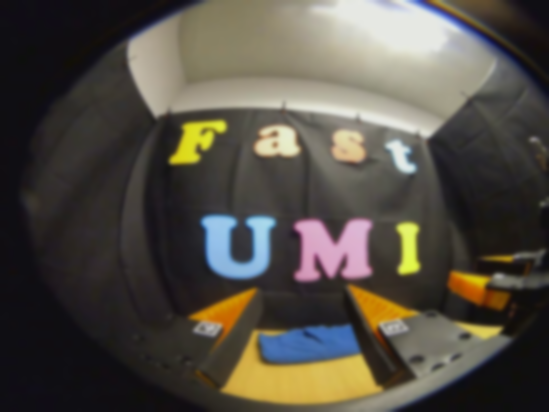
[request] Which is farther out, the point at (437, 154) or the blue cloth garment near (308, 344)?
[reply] The point at (437, 154).
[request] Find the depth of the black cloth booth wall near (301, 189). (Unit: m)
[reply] About 0.854 m.
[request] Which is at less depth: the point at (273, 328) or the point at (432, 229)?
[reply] The point at (273, 328).
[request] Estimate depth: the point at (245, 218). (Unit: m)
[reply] About 0.806 m.
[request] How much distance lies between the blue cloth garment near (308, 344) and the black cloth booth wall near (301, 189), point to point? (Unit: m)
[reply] About 0.792 m.
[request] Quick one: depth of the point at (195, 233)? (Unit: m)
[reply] About 0.776 m.
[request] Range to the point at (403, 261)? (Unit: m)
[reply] About 0.727 m.
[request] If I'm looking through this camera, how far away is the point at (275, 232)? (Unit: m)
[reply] About 0.794 m.
